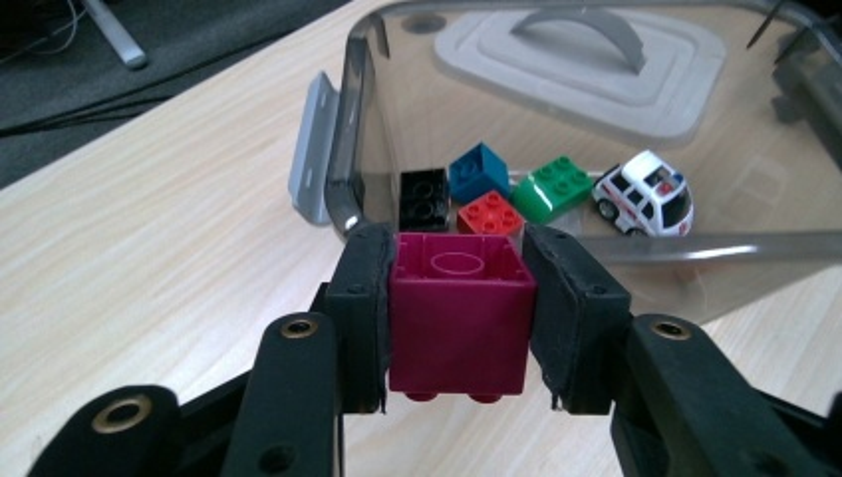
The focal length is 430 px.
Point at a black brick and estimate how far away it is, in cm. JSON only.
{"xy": [425, 197], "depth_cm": 29.9}
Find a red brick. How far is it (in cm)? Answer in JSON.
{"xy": [489, 213], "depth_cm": 28.7}
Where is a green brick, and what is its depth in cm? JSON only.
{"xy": [551, 185], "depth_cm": 29.7}
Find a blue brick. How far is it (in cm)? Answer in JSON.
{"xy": [479, 171], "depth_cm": 30.2}
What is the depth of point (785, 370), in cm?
25.1
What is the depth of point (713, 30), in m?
0.24
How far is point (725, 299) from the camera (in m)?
0.22
